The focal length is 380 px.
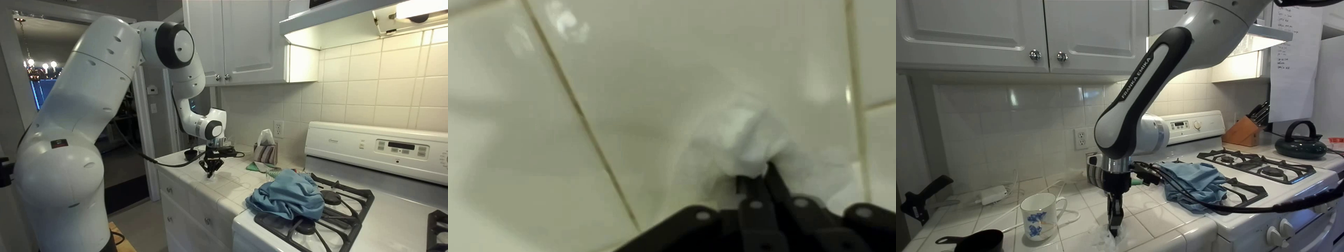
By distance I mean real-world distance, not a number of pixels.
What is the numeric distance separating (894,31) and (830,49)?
27mm

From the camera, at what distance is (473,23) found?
0.437 feet

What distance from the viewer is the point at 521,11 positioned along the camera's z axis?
0.133m

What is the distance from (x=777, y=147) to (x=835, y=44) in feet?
0.156

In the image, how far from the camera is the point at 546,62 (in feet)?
0.464

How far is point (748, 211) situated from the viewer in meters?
0.122

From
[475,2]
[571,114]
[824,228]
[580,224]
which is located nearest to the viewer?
[824,228]

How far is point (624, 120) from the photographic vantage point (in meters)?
0.154

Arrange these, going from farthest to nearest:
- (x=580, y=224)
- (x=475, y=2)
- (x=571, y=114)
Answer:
(x=580, y=224) > (x=571, y=114) > (x=475, y=2)

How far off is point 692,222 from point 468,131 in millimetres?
94

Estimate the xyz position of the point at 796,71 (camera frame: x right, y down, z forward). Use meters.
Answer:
(0.051, -0.022, 0.154)

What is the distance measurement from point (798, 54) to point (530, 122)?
4.24 inches

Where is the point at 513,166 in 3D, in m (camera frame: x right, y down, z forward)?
(-0.064, 0.016, 0.157)

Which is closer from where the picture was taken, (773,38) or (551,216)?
(773,38)

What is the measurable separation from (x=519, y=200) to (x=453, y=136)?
0.036 m

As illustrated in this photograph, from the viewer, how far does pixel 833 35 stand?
15.0 cm

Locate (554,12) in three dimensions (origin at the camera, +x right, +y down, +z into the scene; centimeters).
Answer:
(-4.0, -3.9, 13.5)

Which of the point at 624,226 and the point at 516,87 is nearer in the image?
the point at 516,87

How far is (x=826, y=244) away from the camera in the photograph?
0.095 m

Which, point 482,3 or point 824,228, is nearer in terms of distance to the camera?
point 824,228

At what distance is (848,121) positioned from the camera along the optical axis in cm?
16.7

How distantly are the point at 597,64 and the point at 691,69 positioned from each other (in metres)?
0.035

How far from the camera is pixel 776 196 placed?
0.135 m
